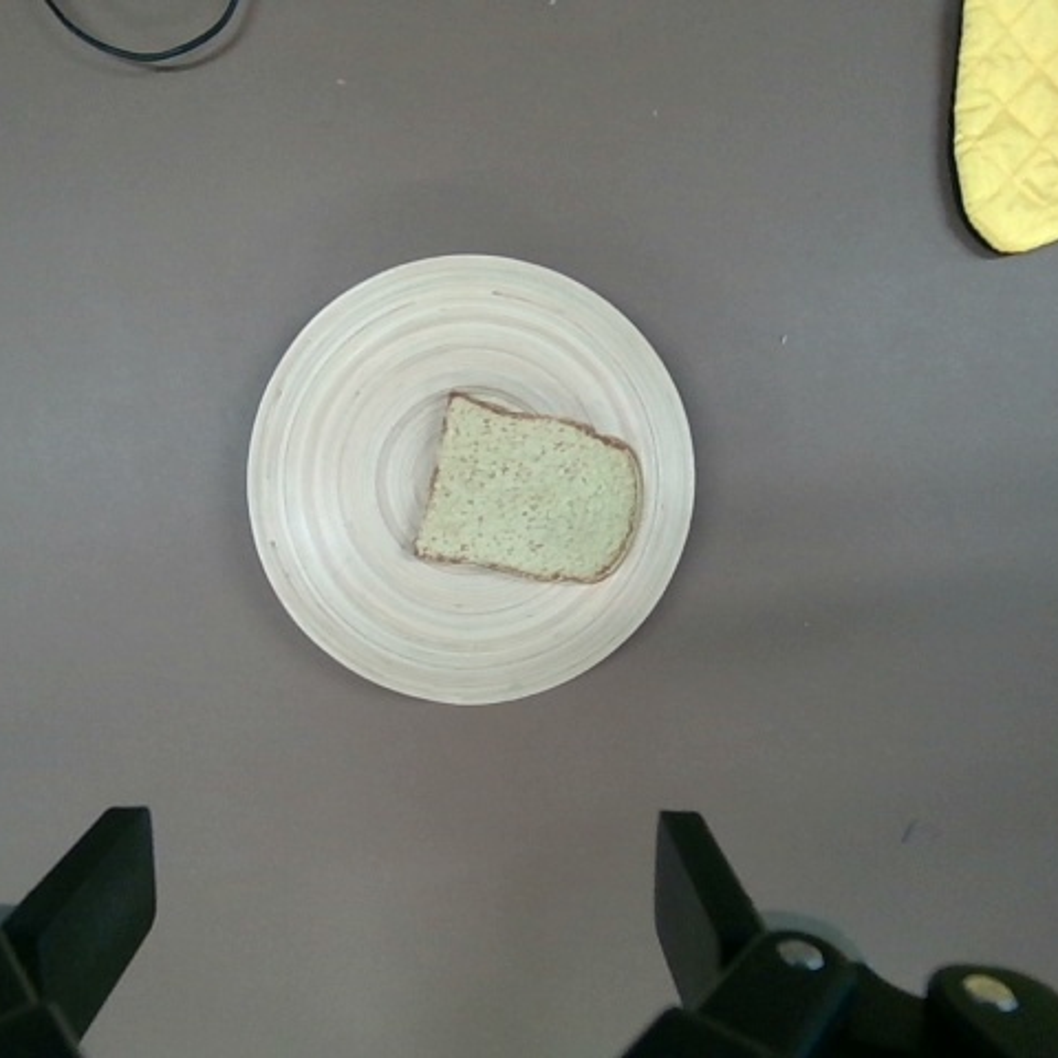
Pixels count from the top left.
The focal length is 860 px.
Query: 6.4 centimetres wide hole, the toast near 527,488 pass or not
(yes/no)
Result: no
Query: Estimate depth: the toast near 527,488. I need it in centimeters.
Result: It's about 58.6 centimetres away.
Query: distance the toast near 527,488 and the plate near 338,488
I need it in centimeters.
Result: Around 13.4 centimetres.
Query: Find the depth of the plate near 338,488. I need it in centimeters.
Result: Looks like 60.4 centimetres.
